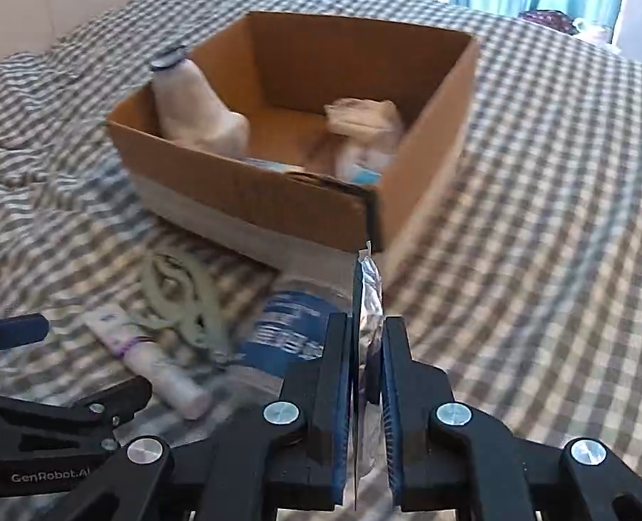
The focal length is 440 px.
Weighing the pale bottle at (197, 112) against the open cardboard box at (423, 162) for camera distance, the nearer is the open cardboard box.
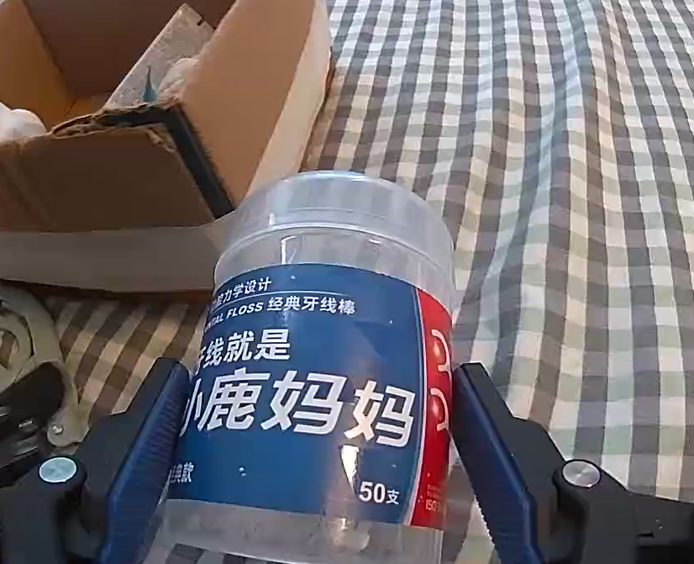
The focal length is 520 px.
Weighing the pale carton at (160, 60) against the cardboard box at (42, 183) for camera distance, the nearer is the cardboard box.
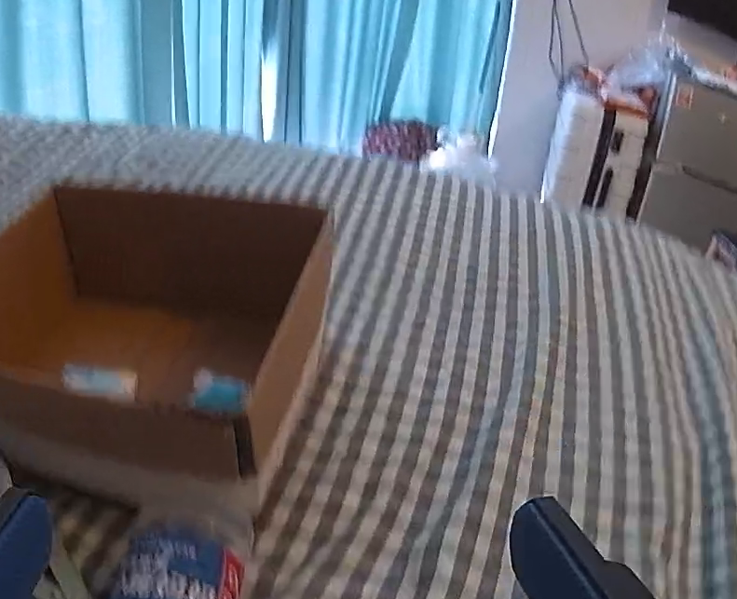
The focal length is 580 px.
Weighing the blue-labelled pack at (182, 584) against pixel (199, 310) for camera distance, the nearer is the blue-labelled pack at (182, 584).
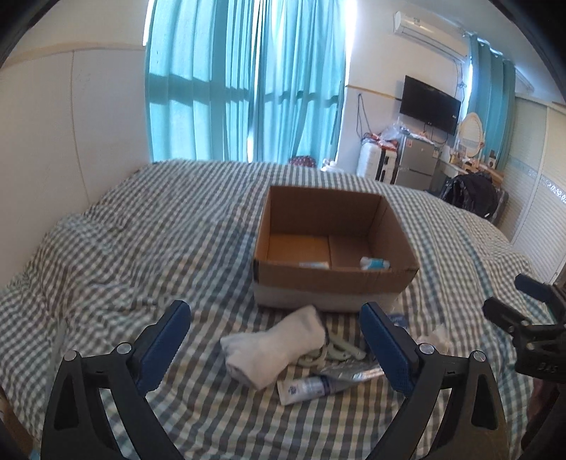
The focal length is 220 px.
Weighing the wall TV at (430, 104) against the grey-checked cover at (142, 248) for camera distance, the nearer is the grey-checked cover.
